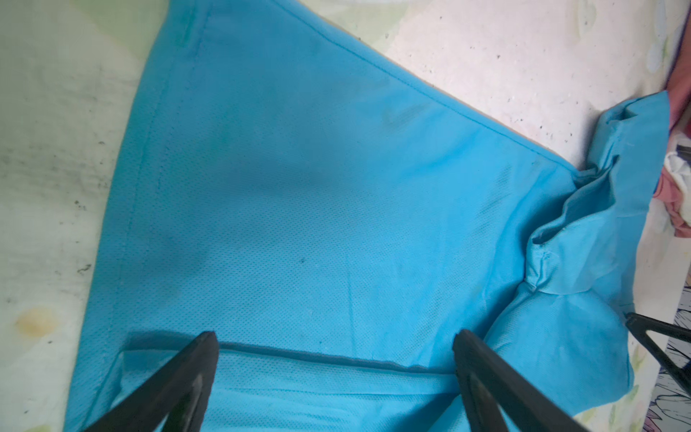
From the viewpoint of this photo, the blue cloth at (299, 186) is 135 mm away.
The segment joining the blue cloth at (299, 186) and the spot at pixel (447, 172) has a length of 109 mm.
The distance between the lens and the spot at pixel (88, 85) is 99 mm.
Along the camera's viewing axis, the spot at pixel (111, 92) is 103 mm out.
